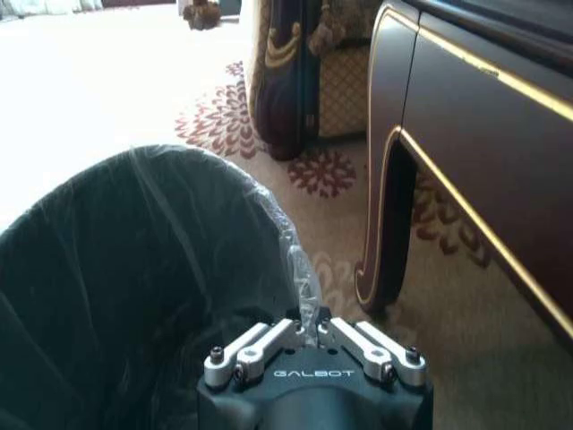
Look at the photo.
For this image, is the camera closer to pixel (491,232) or not, when compared with pixel (123,23)? Write 1 for yes and 0 for no.
Answer: 1
Looking at this photo, would you say pixel (277,77) is nearer to the camera than pixel (222,170)? Write 1 for yes and 0 for no.
Answer: 0
Pixel (241,187) is less than 10 cm from camera, true? Write 1 for yes and 0 for no.
Answer: 0
distance pixel (241,187) and pixel (148,395)
Answer: 16.2 cm
Is pixel (64,99) farther from the camera than pixel (148,395), or is it the other way around?
Answer: Pixel (64,99)
